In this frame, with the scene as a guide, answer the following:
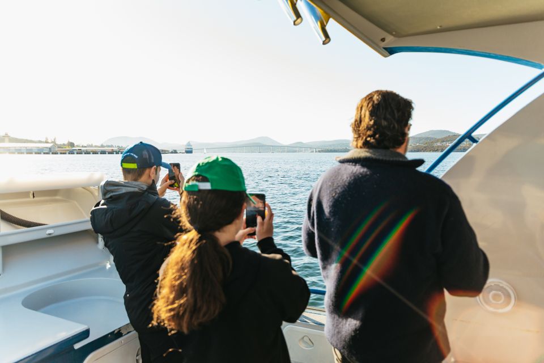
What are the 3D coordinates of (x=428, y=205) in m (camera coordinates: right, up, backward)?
(0.49, -0.08, -1.11)

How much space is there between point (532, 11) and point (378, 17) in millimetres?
718

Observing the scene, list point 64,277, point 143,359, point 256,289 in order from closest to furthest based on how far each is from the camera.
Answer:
point 256,289 < point 143,359 < point 64,277

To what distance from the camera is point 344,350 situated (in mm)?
1293

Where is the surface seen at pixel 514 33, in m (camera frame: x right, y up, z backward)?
(1.28, 0.78, -1.85)

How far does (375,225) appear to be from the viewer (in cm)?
118

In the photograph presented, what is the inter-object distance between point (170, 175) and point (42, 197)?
2109 mm

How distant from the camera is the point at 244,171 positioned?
124 feet

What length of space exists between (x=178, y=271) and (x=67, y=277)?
2507mm

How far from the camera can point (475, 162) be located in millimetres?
1859

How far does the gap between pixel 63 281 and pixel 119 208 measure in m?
1.61

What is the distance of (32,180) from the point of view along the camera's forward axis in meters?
2.95

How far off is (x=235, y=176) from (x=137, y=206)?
922 mm

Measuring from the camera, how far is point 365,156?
1.22 m

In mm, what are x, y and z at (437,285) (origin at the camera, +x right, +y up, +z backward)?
(567, -354, -1203)

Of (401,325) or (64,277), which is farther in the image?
(64,277)

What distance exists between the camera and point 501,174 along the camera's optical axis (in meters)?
1.81

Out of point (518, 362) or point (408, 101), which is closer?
point (408, 101)

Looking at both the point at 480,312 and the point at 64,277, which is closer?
the point at 480,312

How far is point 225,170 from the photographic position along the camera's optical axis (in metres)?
1.14

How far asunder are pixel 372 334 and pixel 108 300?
2.57m

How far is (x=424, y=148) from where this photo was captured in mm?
2877

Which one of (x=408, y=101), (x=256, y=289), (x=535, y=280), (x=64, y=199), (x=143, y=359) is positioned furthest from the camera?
(x=64, y=199)
